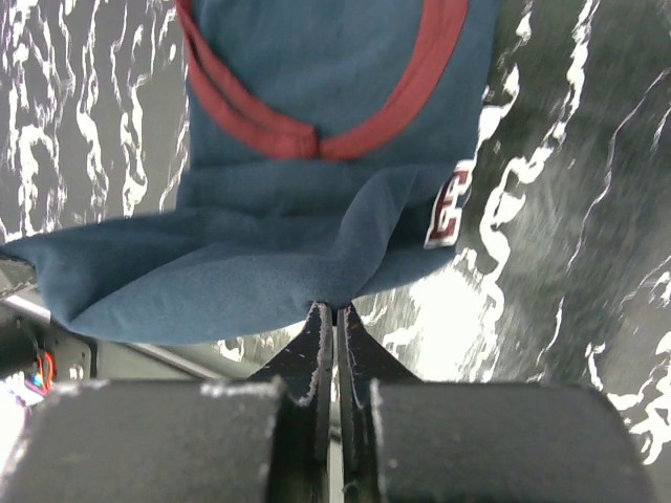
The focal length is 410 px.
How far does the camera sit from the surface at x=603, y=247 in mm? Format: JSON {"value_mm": 277}
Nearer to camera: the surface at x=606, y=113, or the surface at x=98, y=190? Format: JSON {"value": "surface at x=606, y=113"}
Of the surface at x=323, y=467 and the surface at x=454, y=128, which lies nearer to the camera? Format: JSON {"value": "surface at x=323, y=467"}
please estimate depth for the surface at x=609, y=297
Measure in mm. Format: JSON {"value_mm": 281}
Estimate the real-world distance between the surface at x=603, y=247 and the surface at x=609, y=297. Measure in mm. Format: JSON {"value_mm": 35}
